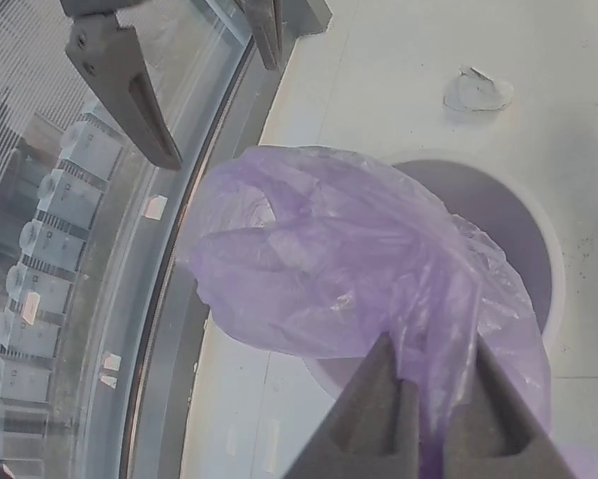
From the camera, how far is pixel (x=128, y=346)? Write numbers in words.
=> Twenty-five inches.
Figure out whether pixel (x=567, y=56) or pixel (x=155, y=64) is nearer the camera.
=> Pixel (x=567, y=56).
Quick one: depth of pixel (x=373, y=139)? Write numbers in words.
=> Twenty-four inches.
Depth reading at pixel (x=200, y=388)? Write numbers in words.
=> Twenty-five inches.
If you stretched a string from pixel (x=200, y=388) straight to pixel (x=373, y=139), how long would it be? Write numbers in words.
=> Twenty inches.
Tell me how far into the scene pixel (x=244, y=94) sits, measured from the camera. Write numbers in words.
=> Twenty-eight inches.
